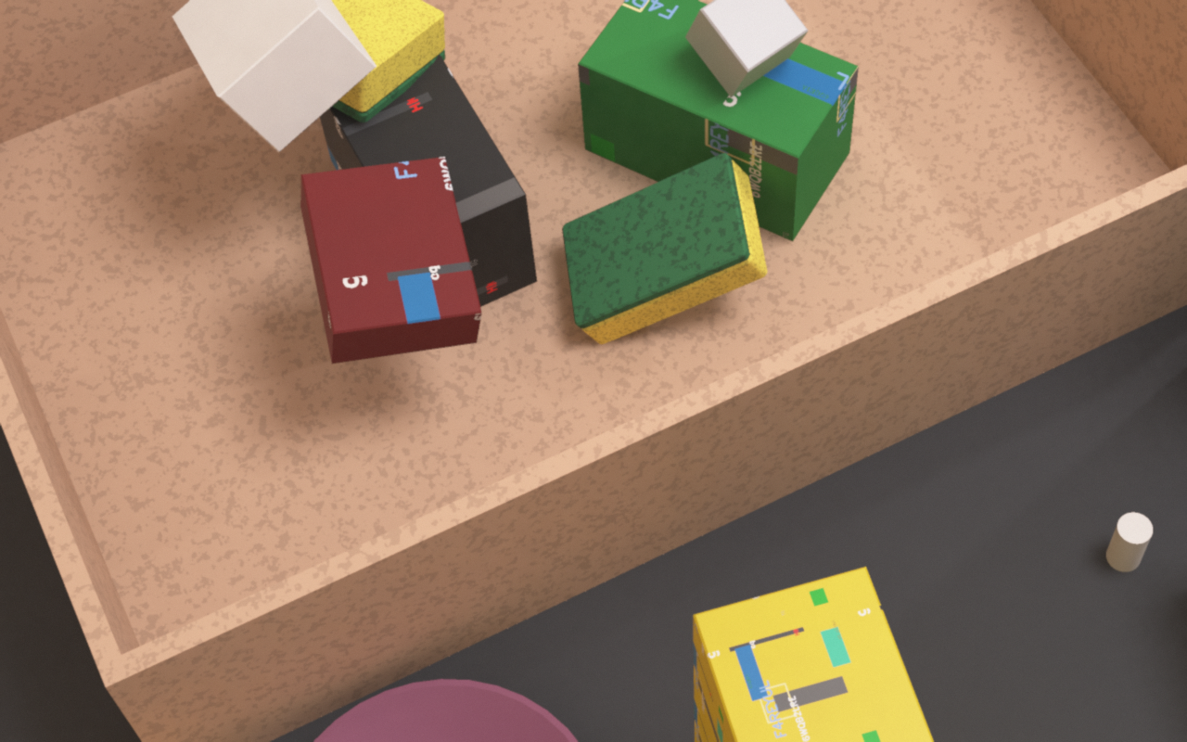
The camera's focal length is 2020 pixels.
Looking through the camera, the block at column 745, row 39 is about 0.974 metres away.
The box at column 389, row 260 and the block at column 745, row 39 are 0.205 metres apart.
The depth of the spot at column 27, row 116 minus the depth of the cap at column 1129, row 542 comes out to 0.179 metres.
